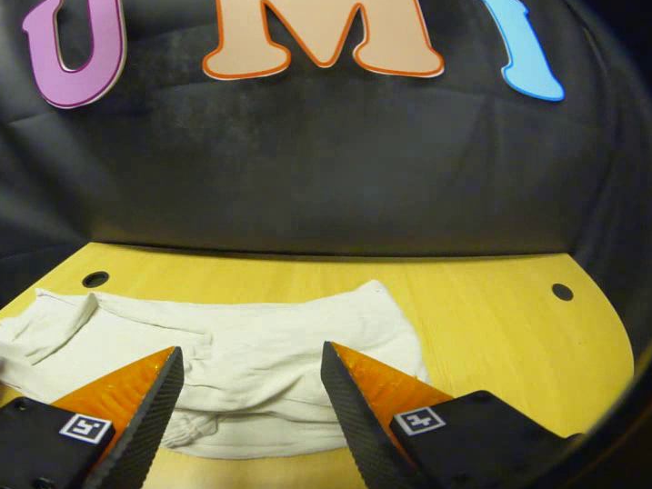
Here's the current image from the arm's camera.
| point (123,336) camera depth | 30.3 centimetres |
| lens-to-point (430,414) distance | 8.2 centimetres |
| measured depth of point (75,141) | 34.3 centimetres |
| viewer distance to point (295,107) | 37.2 centimetres |
